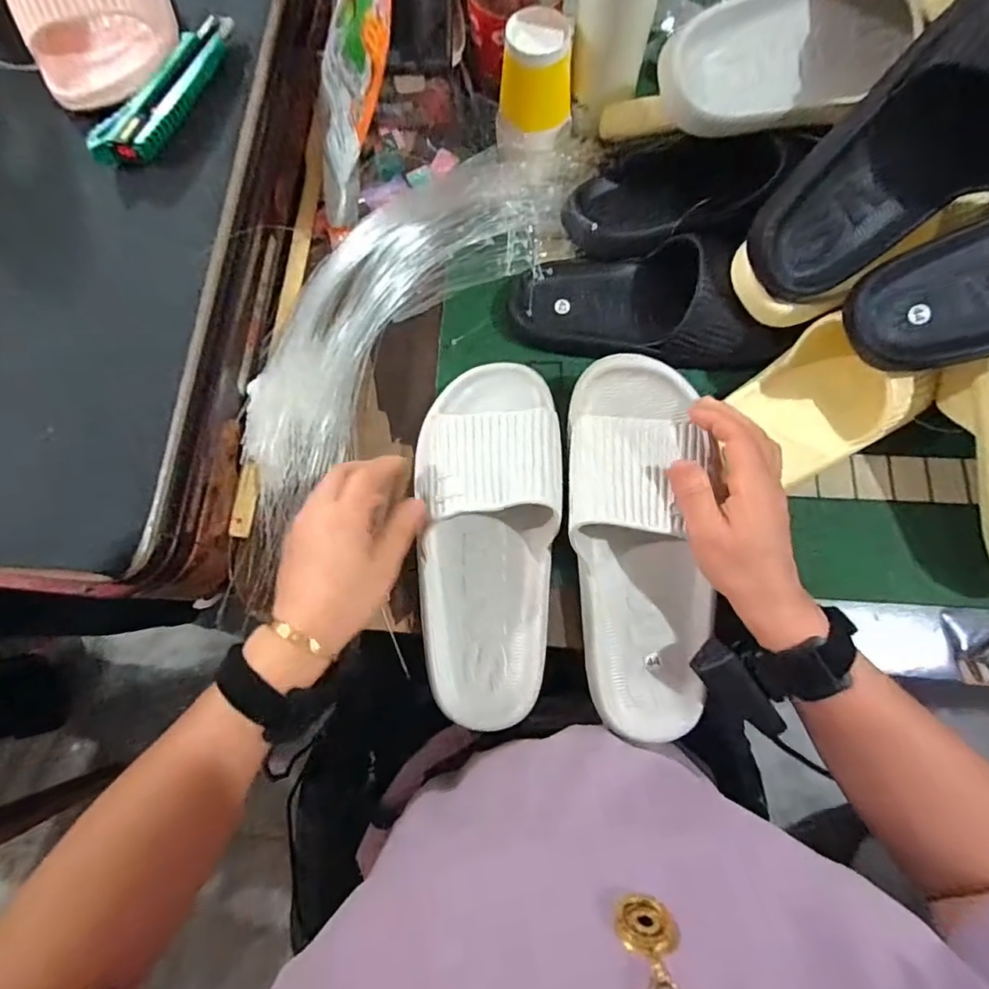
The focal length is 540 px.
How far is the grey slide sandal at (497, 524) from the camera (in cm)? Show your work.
Opposite edges: (488, 364), (488, 732)
Real size parallel to the image plane ≈ 28.1 cm
Apparent size = 732 − 364 = 368 px
Distance from the camera = focal length × real size ÷ apparent size = 540 × 28.1 ÷ 368 = 41.2 cm
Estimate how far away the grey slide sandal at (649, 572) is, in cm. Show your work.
Opposite edges: (637, 355), (645, 744)
Real size parallel to the image plane ≈ 29.1 cm
Apparent size = √((645 − 637)² + (744 − 355)²) = 389 px
Distance from the camera = focal length × real size ÷ apparent size = 540 × 29.1 ÷ 389 = 40.4 cm
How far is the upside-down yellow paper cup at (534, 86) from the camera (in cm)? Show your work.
Opposite edges: (543, 6), (530, 150)
Real size parallel to the image plane ≈ 12.9 cm
Apparent size = √((543 − 530)² + (150 − 6)²) = 145 px
Distance from the camera = focal length × real size ÷ apparent size = 540 × 12.9 ÷ 145 = 48.0 cm
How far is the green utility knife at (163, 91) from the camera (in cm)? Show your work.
Opposite edges: (233, 21), (98, 161)
Real size parallel to the image plane ≈ 14.7 cm
Apparent size = √((233 − 98)² + (161 − 21)²) = 194 px
Distance from the camera = focal length × real size ÷ apparent size = 540 × 14.7 ÷ 194 = 40.9 cm
